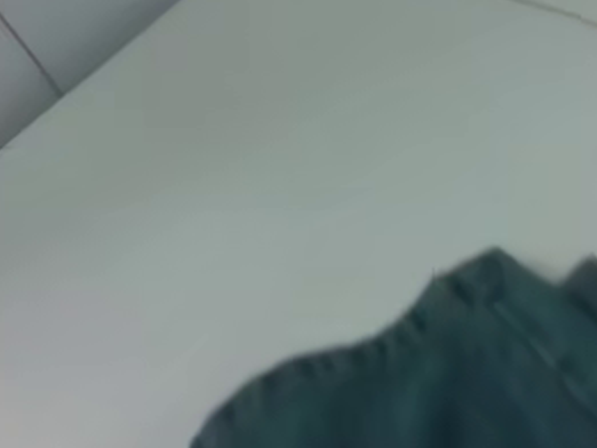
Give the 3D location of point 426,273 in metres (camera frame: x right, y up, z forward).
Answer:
(0.058, -0.022, 0.630)

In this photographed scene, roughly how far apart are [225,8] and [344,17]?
4.39 inches

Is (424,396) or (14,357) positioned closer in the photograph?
(424,396)

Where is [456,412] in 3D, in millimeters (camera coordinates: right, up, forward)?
(63, -74, 558)

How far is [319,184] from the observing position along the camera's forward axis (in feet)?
2.35

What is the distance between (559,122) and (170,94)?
28.3 cm

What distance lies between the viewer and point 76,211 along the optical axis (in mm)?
807

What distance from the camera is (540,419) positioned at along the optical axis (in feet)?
1.75

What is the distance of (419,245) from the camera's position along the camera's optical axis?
0.64 metres

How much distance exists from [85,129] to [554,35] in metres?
0.32

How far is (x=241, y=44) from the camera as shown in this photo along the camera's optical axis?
85.5 cm

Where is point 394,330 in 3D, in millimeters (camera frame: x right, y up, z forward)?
(42, -46, 607)

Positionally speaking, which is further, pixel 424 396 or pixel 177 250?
pixel 177 250

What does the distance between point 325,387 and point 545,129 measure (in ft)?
0.55

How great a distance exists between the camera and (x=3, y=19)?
0.89m

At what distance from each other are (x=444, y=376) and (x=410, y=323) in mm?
38

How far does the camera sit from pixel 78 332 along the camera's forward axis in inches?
28.48

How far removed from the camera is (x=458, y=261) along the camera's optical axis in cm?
62.4

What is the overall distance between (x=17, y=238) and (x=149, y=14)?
209 mm

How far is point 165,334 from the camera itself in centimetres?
68.9
